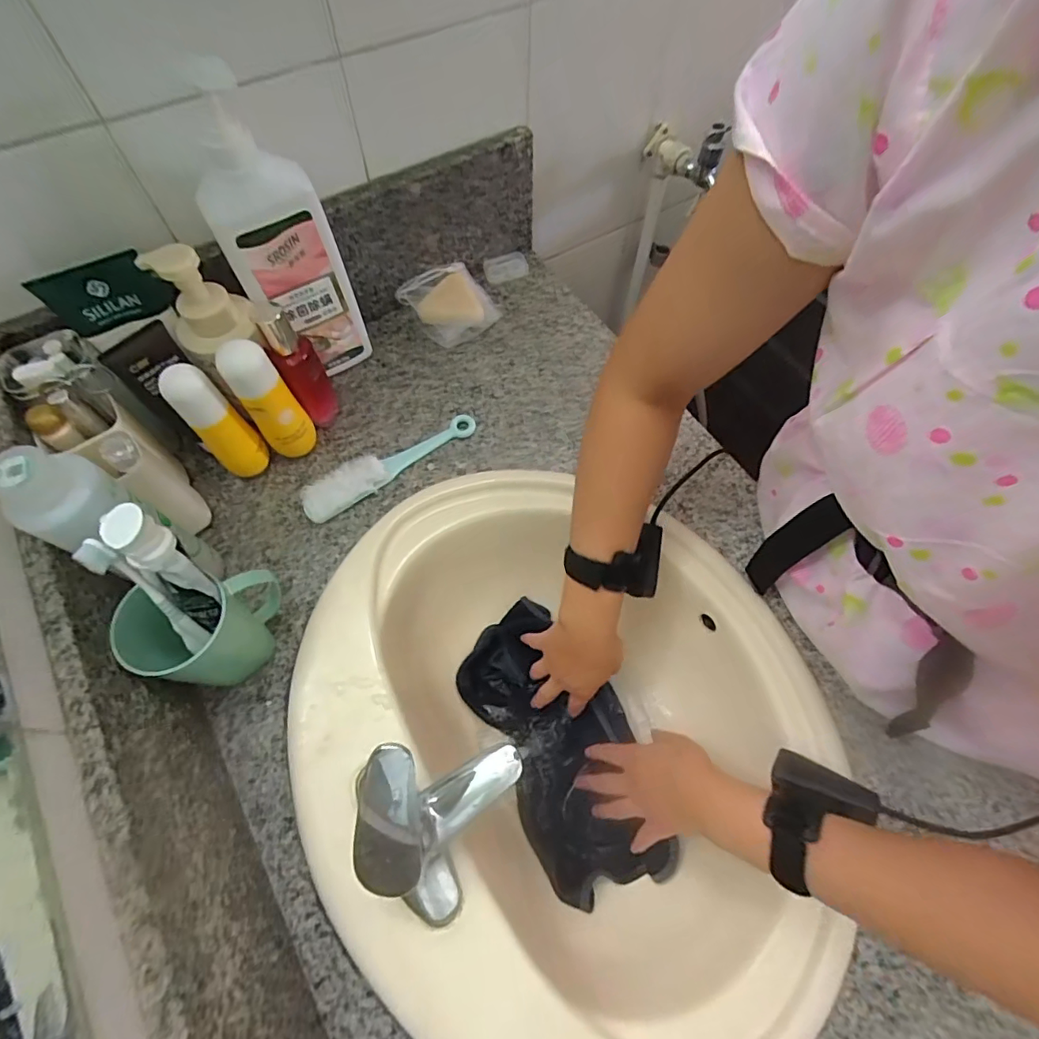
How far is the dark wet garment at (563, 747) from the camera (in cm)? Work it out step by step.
Edge pixels: (524, 597), (658, 883)
Physical size across the line of sight ≈ 34.5 cm
Apparent size = √((658 - 524)² + (883 - 597)²) = 316 px
Focal length ≈ 520 px
Distance from the camera = focal length · physical size / apparent size = 520 · 34.5 / 316 = 56.8 cm
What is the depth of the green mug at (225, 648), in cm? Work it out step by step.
Edge pixels: (108, 634), (279, 610)
Physical size across the line of sight ≈ 15.1 cm
Apparent size = √((279 - 108)² + (634 - 610)²) = 173 px
Distance from the camera = focal length · physical size / apparent size = 520 · 15.1 / 173 = 45.4 cm
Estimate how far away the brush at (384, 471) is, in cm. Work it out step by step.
Edge pixels: (303, 512), (465, 414)
Physical size across the line of sight ≈ 21.0 cm
Apparent size = √((465 - 303)² + (512 - 414)²) = 189 px
Distance from the camera = focal length · physical size / apparent size = 520 · 21.0 / 189 = 57.8 cm
